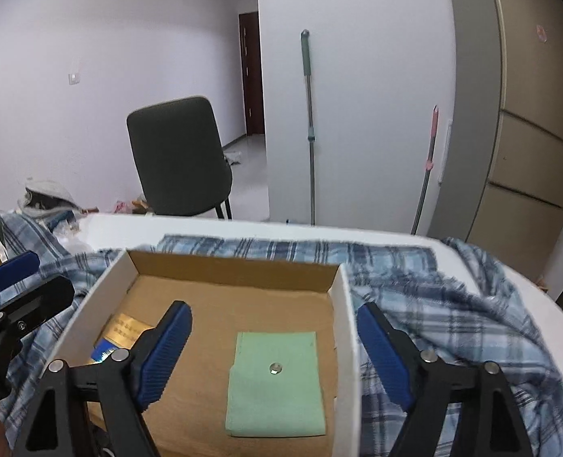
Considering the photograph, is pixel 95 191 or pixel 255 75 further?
pixel 255 75

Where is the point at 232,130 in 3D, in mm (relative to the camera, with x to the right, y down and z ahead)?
(-729, -1479, 3488)

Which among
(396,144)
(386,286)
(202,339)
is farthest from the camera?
(396,144)

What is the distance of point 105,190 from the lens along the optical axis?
1.569m

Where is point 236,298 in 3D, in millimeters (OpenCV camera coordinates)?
(-45, 71, 241)

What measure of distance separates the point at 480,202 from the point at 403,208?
588mm

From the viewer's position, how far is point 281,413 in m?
0.141

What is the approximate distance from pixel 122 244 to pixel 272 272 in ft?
0.843

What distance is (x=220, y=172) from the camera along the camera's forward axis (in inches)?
43.06

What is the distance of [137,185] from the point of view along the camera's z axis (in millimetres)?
1917

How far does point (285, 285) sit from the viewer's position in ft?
0.808

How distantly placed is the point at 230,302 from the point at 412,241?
264 millimetres

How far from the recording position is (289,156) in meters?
1.276

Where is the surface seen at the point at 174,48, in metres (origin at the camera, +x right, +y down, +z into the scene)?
(-1.071, -1.879, 1.892)

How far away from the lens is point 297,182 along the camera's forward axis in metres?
1.348

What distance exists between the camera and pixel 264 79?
108.1 cm

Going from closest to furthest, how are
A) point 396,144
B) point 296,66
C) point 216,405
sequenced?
point 216,405
point 296,66
point 396,144

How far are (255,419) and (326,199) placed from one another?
1284 mm

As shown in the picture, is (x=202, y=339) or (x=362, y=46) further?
(x=362, y=46)

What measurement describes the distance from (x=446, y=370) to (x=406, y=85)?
1231 millimetres

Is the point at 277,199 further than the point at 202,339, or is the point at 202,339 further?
the point at 277,199

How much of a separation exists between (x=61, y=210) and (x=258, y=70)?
379.0cm

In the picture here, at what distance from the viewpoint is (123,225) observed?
1.246ft
